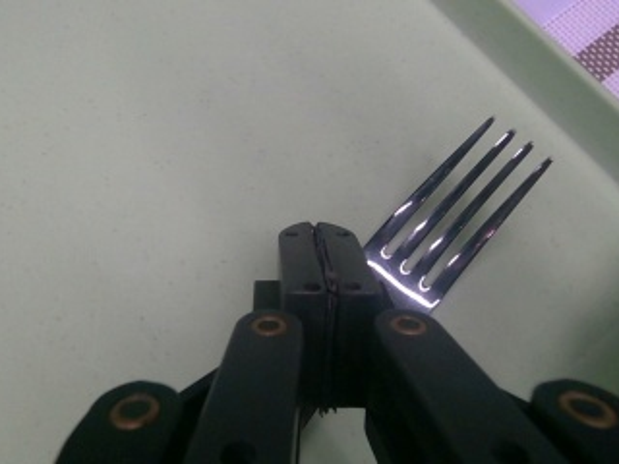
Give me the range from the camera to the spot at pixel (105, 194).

The spot at pixel (105, 194) has a depth from the camera of 11.9 centimeters.

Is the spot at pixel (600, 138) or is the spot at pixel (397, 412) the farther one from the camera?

Checking the spot at pixel (600, 138) against the spot at pixel (397, 412), the farther from the camera turns out to be the spot at pixel (600, 138).

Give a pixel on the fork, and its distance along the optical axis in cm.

(414, 279), 9.9 centimeters

